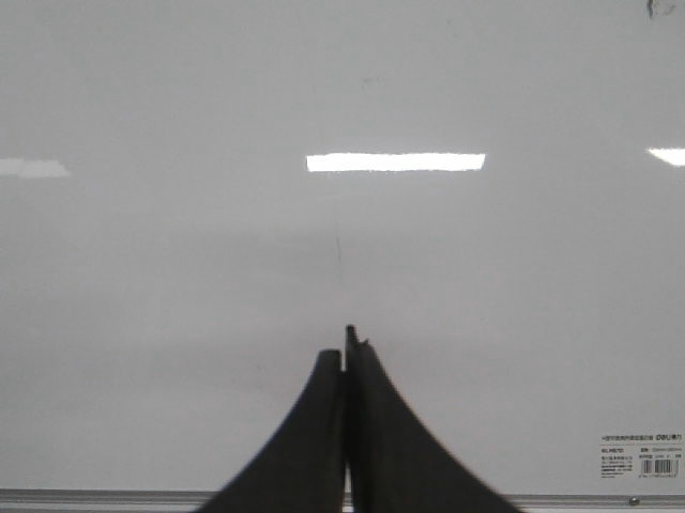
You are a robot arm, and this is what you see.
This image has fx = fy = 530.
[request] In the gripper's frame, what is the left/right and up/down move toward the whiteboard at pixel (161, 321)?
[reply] 4.4 inches left, then 3.4 inches down
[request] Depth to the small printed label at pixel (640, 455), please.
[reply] 13.0 inches
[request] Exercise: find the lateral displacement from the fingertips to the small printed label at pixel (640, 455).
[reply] 7.2 inches right
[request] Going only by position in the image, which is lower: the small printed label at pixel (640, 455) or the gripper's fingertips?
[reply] The small printed label at pixel (640, 455)
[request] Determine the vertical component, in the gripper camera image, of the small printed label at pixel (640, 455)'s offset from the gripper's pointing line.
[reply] 6.6 inches down
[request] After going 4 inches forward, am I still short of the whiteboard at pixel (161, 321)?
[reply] Yes
